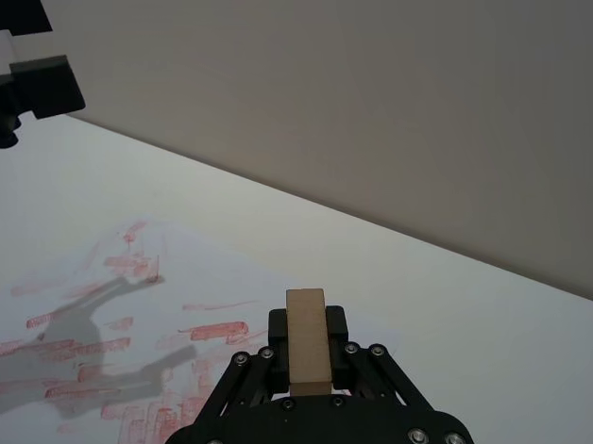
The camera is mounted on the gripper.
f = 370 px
Compare the depth of the spot at [477, 232] and the spot at [515, 62]; which is closer to the camera?
Answer:
The spot at [515, 62]
Work out how far the spot at [249, 114] is from the camera's viewpoint.
Answer:
Around 41.6 cm
Say which is nearer to the lens: the spot at [337, 220] or the spot at [16, 402].
Answer:
The spot at [16, 402]
So how far away from us is the spot at [490, 251] in this picture?
Answer:
Around 34.2 cm
How distant is the spot at [515, 62] from the spot at [16, 402]?
Answer:
Around 39.6 cm
Depth to the spot at [141, 139], please.
Answer:
Around 56.0 cm
